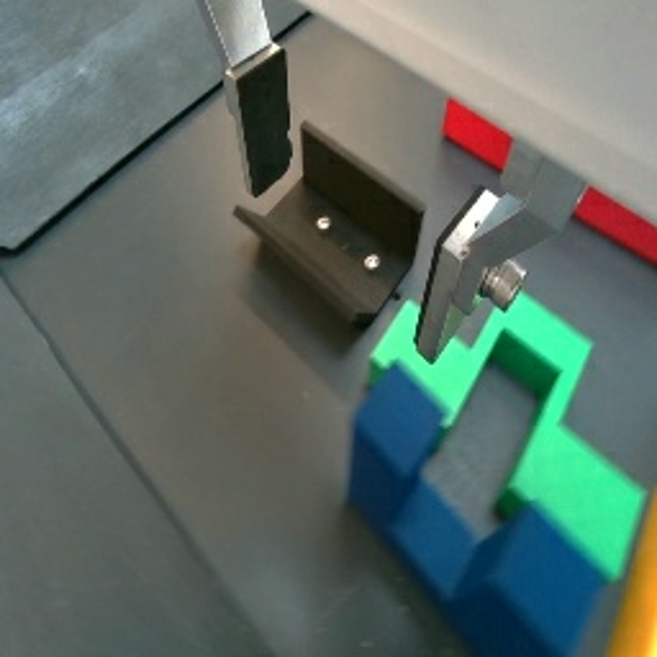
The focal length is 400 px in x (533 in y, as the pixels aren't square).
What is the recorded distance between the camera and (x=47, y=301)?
1.063ft

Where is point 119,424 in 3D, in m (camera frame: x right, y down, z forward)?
(-0.142, 0.051, 0.280)

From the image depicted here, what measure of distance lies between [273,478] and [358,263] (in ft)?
0.474

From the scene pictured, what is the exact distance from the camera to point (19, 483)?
0.214 m

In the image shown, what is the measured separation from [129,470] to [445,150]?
34.2 centimetres

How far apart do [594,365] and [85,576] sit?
33.9 cm

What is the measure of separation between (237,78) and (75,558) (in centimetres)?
19.3

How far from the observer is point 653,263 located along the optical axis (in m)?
0.328

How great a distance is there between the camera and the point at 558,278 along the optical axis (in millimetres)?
324

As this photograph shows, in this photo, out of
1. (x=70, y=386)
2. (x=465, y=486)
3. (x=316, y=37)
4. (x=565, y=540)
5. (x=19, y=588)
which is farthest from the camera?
(x=316, y=37)

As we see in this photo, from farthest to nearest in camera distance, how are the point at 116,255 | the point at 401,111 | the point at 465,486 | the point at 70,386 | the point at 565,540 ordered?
the point at 401,111
the point at 116,255
the point at 70,386
the point at 465,486
the point at 565,540

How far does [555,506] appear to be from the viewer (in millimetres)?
223

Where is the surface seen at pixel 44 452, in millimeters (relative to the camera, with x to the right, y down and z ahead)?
(-163, 55, 234)

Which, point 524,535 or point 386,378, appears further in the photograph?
point 386,378

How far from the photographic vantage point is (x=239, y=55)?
12.4 centimetres

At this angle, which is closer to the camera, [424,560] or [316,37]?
[424,560]

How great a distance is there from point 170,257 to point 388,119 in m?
0.239

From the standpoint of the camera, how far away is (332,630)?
227 millimetres

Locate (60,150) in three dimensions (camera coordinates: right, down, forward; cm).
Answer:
(-23.5, -12.1, 35.8)

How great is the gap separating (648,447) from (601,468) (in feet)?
0.215

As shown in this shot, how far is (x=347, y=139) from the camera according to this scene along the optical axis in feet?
1.306

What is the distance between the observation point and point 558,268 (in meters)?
0.328

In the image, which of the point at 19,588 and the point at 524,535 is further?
the point at 19,588
